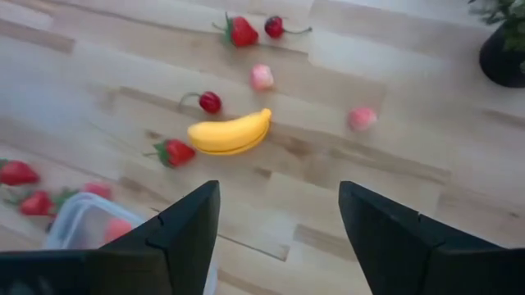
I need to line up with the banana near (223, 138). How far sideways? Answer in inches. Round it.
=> Left 2 in.
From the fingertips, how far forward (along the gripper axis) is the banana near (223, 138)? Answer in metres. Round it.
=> 0.17 m.
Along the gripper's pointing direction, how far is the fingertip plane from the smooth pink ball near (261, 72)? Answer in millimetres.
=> 210 mm.
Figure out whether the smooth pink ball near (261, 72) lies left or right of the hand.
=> Left.
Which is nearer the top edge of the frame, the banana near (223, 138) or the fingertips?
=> The banana near (223, 138).
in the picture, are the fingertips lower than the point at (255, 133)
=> Yes.
